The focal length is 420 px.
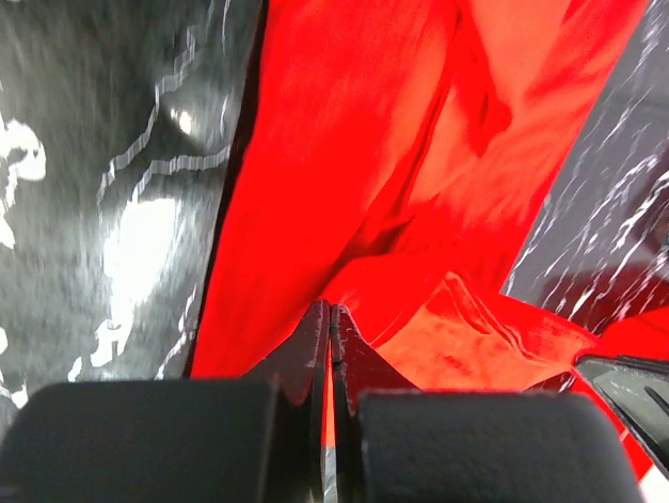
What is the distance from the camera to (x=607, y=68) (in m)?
0.264

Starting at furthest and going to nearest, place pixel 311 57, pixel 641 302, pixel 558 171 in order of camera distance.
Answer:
pixel 641 302 → pixel 558 171 → pixel 311 57

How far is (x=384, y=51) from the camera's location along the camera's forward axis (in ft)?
0.585

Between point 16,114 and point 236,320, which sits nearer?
point 16,114

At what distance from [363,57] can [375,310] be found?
0.116m

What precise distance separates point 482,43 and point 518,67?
2.4 cm

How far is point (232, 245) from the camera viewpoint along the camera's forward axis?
7.73 inches

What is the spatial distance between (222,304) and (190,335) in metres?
0.024

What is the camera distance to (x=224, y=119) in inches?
6.79

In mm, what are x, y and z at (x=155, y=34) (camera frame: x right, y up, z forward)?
(-64, 77, 147)

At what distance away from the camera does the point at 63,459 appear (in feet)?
0.100

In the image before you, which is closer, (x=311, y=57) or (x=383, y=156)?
(x=311, y=57)

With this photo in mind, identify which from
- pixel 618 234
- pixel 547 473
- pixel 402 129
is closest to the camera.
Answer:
pixel 547 473

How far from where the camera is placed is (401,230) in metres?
0.241

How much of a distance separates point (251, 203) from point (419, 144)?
0.091 meters

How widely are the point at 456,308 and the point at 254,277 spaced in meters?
0.107

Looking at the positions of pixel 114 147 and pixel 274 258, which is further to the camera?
pixel 274 258

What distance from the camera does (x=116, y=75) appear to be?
0.147m

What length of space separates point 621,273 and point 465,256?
10.85 inches

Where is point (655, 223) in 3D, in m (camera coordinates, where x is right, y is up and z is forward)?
(0.334, 0.029, 0.426)

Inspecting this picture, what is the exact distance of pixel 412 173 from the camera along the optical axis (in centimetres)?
22.2

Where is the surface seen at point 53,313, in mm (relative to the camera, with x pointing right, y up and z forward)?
(-119, -26, 175)

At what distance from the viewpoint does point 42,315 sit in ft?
0.568
